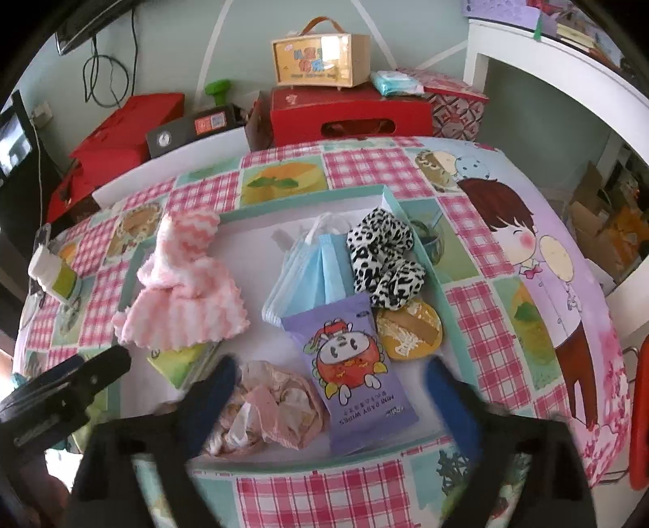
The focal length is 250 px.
**Which of these two is further from the camera: point [455, 346], point [284, 441]?**
Point [455, 346]

**Which of these two is further from the camera: point [533, 327], point [115, 301]?**
Point [115, 301]

**Which of these two is further from the camera: point [159, 340], point [273, 268]?**
Point [273, 268]

**how far is it point [159, 340] to point [533, 327]
In cm, please. A rough figure will do.**
Around 32 cm

**Give me the range from the camera to point [310, 267]. In cm, please. A rough figure will do.**
Around 20 cm

**How far off is point [273, 268] from point [115, 301], in cm? A rough figure will do.**
Around 22 cm

